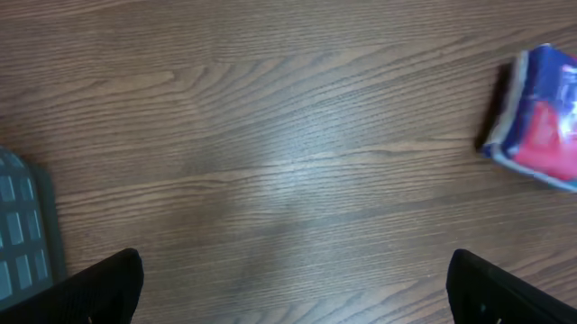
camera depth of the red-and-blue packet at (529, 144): 30.7 cm
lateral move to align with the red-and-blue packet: right 25.3 cm
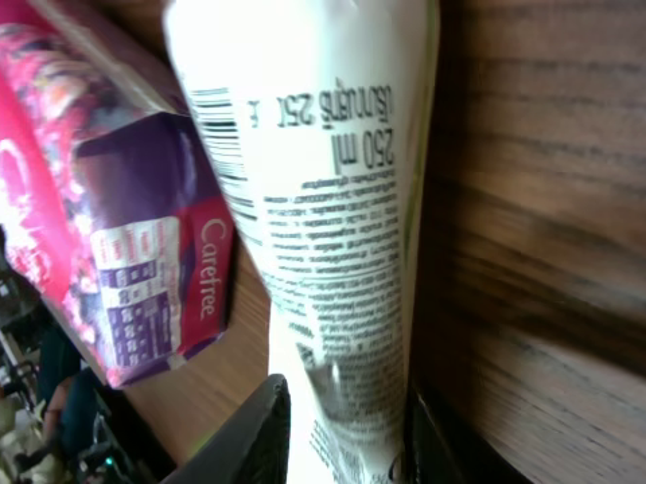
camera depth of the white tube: 6.4 cm
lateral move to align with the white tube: left 0.5 cm
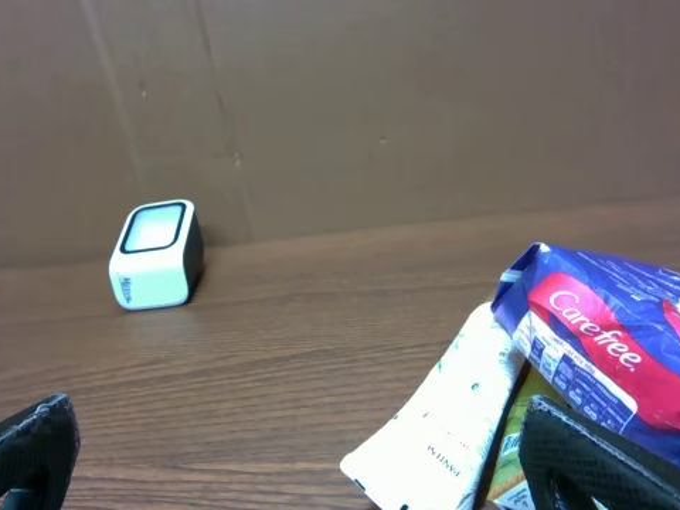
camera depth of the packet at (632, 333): 20.2 cm
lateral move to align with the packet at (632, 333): right 14.9 cm
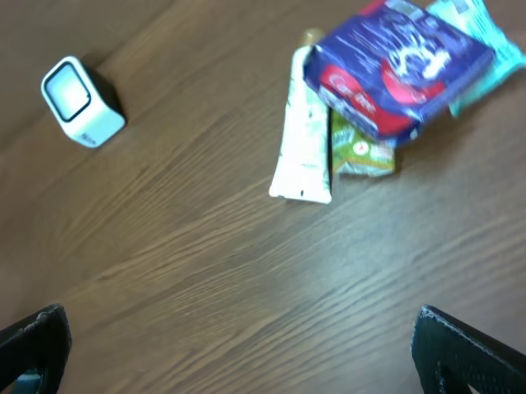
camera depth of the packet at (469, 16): 36.8 cm
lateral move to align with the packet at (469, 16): right 23.9 cm
